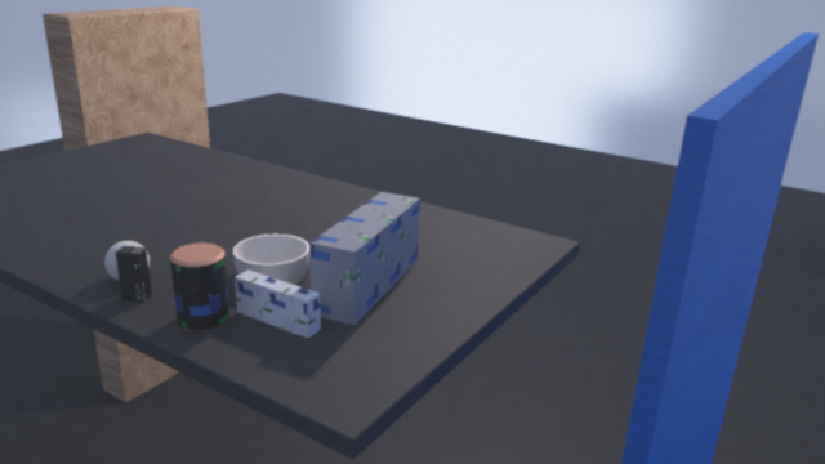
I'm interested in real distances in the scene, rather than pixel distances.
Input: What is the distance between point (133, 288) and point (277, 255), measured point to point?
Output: 246 mm
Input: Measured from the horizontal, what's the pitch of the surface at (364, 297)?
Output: 90°
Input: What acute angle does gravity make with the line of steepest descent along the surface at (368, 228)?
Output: 90°
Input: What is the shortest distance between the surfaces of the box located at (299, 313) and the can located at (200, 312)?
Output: 14 mm
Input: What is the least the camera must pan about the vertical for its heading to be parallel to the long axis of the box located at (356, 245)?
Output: 21°
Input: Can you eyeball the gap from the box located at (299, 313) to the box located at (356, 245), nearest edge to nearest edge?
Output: 27 mm
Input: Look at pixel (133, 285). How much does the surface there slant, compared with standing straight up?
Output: 0°
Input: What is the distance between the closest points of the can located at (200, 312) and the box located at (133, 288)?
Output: 78 mm
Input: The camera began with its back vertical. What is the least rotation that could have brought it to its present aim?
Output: 22°
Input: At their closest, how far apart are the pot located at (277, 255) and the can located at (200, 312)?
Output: 70 mm
